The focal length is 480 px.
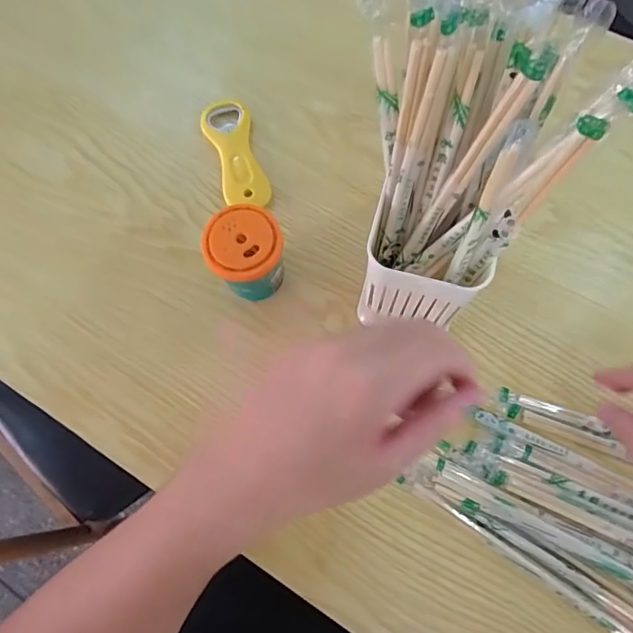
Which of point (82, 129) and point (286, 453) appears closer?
point (286, 453)

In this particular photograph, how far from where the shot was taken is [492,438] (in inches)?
14.49

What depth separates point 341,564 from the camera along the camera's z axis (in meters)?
0.354

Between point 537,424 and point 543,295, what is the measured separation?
0.371 feet

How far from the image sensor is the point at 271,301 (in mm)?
417

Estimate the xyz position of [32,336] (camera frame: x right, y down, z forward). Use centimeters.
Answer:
(-24.0, 1.7, 40.6)

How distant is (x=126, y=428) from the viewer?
0.398 m

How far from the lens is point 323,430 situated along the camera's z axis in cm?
22.8

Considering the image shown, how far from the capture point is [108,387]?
0.402m

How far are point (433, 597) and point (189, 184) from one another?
0.399m

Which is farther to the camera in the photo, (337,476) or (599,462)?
(599,462)

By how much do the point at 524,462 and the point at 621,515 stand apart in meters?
0.072

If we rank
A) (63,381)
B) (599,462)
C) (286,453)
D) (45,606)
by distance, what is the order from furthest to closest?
(63,381) → (599,462) → (45,606) → (286,453)

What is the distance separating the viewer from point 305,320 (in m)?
0.404

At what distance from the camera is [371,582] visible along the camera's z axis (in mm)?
349

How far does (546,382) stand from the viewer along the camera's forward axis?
0.390 metres

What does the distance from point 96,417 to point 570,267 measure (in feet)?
1.388

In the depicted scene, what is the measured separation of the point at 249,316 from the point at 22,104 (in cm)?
37.4

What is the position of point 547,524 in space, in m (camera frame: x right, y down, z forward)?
(0.160, 0.144, 0.333)

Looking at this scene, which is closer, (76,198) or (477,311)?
(477,311)

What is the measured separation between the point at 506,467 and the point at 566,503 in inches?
1.78

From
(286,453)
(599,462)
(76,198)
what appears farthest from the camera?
(76,198)

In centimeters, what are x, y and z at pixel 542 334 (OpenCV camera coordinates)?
(19.1, 1.6, 40.8)
